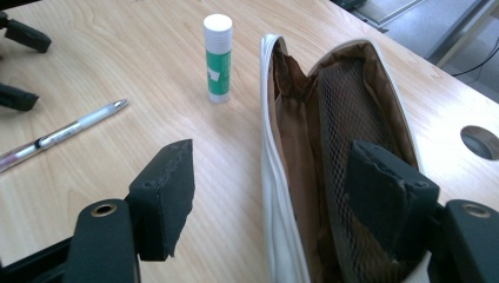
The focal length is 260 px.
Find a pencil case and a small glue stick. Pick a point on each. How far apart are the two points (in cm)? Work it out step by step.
Pencil case: at (333, 106), depth ≈ 22.3 cm
Small glue stick: at (217, 21), depth ≈ 22.7 cm
Offset in the image plane ≈ 12.7 cm
Depth offset = 22.7 - 22.3 = 0.4 cm
Distance = √(offset in the image plane² + depth offset²) = √(12.7² + 0.4²) = 12.7 cm
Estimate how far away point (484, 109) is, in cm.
33.5
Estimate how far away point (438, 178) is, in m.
0.270
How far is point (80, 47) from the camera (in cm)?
33.5
